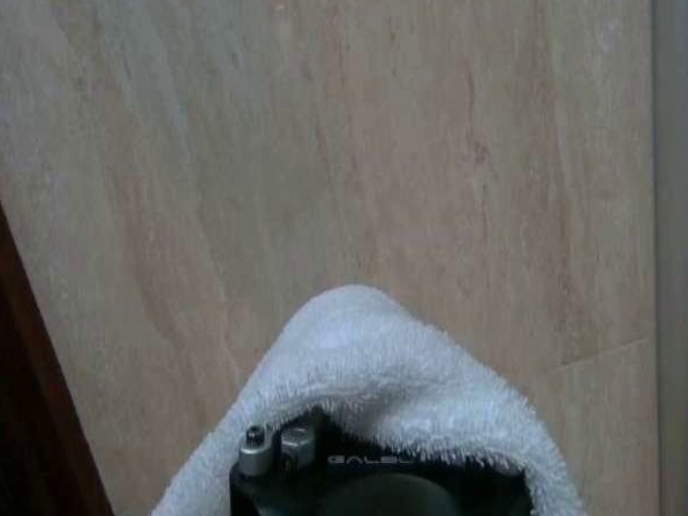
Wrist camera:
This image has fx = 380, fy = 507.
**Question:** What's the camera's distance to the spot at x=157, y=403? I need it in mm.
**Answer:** 399 mm

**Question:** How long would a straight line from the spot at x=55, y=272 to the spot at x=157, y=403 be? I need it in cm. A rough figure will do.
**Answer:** 14 cm

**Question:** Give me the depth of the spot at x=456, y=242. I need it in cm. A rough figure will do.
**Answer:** 39 cm

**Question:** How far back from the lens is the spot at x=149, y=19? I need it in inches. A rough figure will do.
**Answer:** 13 in

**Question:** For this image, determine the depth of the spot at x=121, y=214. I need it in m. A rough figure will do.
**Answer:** 0.37 m

